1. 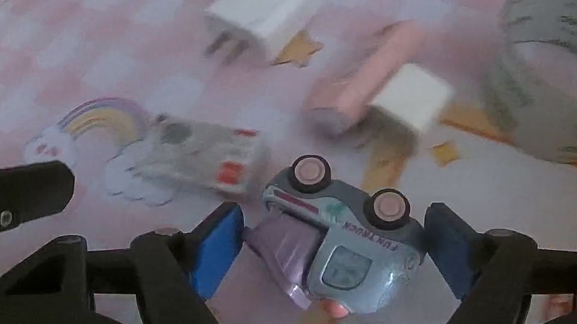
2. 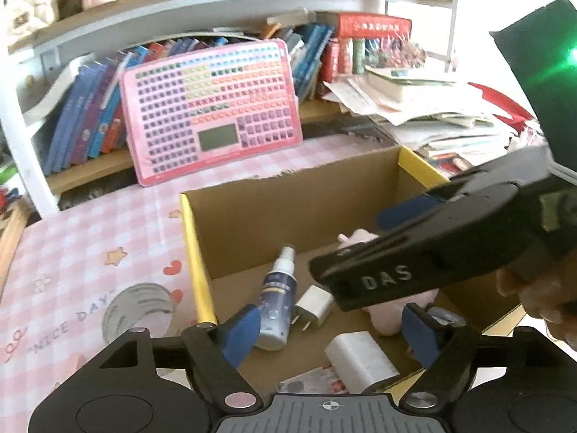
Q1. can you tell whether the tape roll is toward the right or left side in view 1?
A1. right

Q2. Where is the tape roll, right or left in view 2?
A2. left

